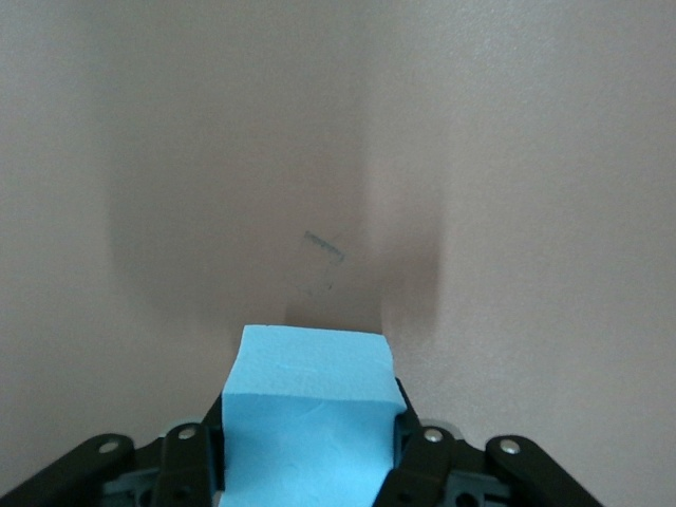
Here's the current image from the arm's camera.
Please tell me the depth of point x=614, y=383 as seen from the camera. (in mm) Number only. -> 172
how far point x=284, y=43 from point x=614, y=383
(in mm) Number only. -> 199
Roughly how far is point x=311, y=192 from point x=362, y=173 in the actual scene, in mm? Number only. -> 23
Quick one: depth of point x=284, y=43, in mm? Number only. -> 168
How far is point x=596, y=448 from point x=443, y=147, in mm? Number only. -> 145
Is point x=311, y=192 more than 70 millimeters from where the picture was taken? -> yep
